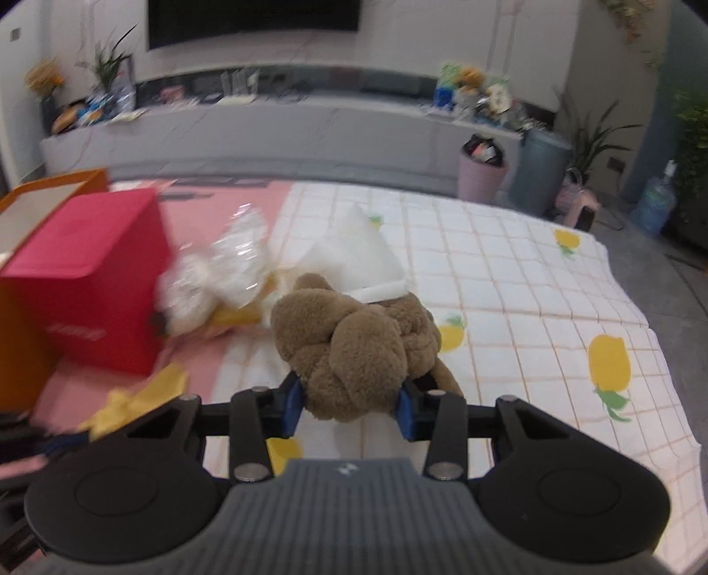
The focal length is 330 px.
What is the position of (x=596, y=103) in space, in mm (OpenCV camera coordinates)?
(1478, -1166, 1307)

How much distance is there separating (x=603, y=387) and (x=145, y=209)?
455mm

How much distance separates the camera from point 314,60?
139.6 centimetres

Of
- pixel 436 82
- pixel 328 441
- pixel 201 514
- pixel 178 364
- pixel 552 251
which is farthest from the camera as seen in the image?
pixel 436 82

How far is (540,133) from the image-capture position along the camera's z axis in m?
1.201

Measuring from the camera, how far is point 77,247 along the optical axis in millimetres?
175

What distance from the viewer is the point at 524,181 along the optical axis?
136.1 centimetres

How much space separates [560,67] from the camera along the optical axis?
4.017ft

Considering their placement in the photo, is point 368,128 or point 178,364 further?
point 368,128

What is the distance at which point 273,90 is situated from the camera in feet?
4.901

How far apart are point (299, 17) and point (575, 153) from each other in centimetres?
163.3

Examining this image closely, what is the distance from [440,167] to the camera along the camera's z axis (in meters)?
1.523

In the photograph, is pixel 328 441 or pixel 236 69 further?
pixel 236 69

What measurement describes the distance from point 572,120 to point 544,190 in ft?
2.183

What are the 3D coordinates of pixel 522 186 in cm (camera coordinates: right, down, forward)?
(83.5, -53.8, 137.8)

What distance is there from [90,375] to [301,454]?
0.206m

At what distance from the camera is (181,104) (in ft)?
4.689
